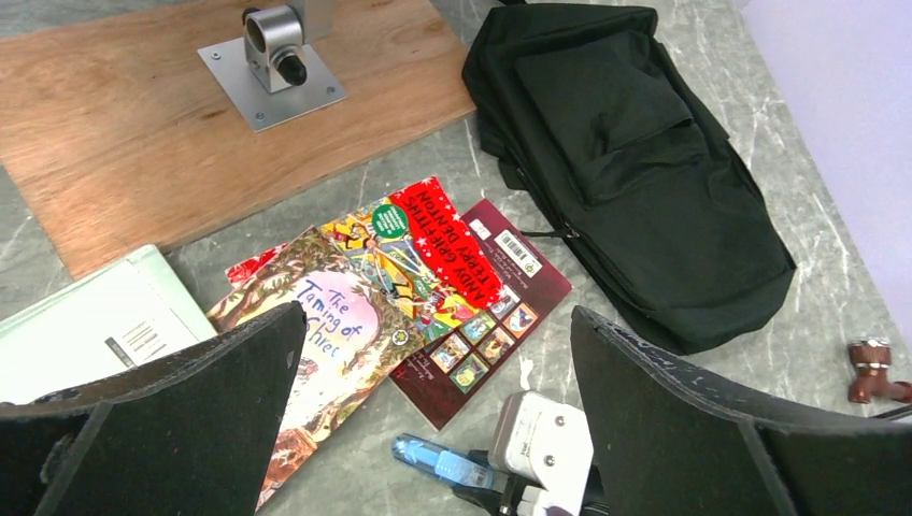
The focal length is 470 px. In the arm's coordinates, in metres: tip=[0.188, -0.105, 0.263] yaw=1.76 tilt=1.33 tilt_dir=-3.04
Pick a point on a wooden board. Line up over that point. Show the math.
Wooden board: at (140, 119)
Spot straight below the gripper: (340, 400)
Gap right in the image ≈ -0.190 m
Gap up in the image ≈ 0.217 m
Image right, in the arm's axes = (cos(yaw), sin(yaw)) = (cos(1.76), sin(1.76)) = (-0.188, 0.982)
Image up, in the arm's axes = (-sin(yaw), cos(yaw)) = (-0.982, -0.188)
Move = gap right · image right + gap up · image up = -0.190 · (-0.188, 0.982) + 0.217 · (-0.982, -0.188) = (-0.177, -0.227) m
Target = tip + move = (0.188, -0.105) + (-0.177, -0.227) = (0.011, -0.332) m
Length of the move = √((-0.177)² + (-0.227)²) = 0.288 m
Lined up before moving (within 0.02 m)? 0.288 ≥ 0.02, so no
